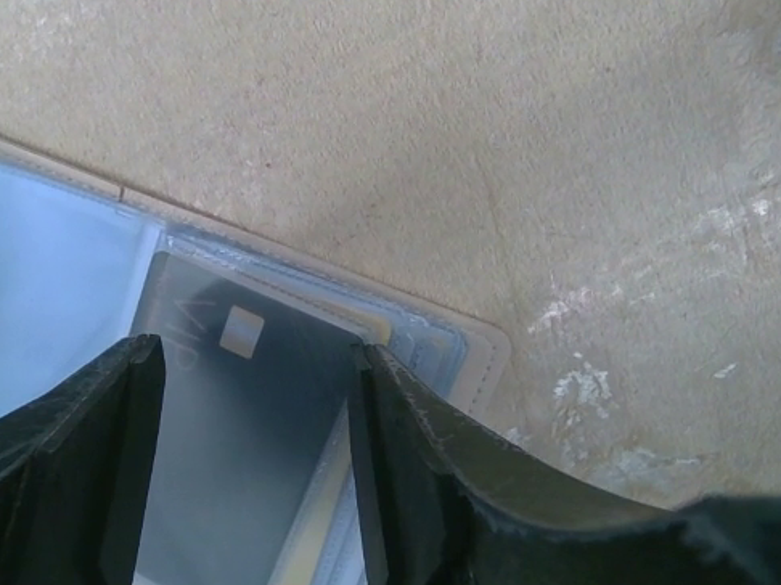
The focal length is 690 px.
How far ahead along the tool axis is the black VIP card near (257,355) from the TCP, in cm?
1.2 centimetres

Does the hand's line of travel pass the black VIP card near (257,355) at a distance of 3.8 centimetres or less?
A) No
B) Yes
B

